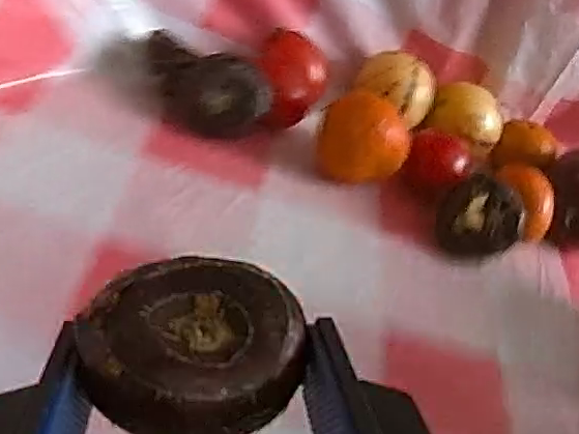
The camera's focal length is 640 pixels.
- If the arm picks up objects in order from the right of the image to the left, which does it grab first, the small dark brown round fruit at (190,349) or the red tomato at (298,73)? Format: JSON
- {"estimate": "the red tomato"}
- Which side of the large orange at (362,129) is the small dark brown round fruit at (190,349) on, left or right? Format: JSON
- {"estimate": "left"}
- Does a band rising from the image's bottom edge touch the small dark brown round fruit at (190,349) before it touches the red tomato at (298,73)? Format: JSON
- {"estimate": "yes"}
- Moving at the same steady speed straight from the camera, which could the gripper reach last, the small dark brown round fruit at (190,349) or the large orange at (362,129)? Format: JSON
- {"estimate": "the large orange"}
- If the small dark brown round fruit at (190,349) were perfectly sharp in this shot, would any blur on the large orange at (362,129) come from it being behind the focus or in front of the focus? Format: JSON
- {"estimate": "behind the focus"}
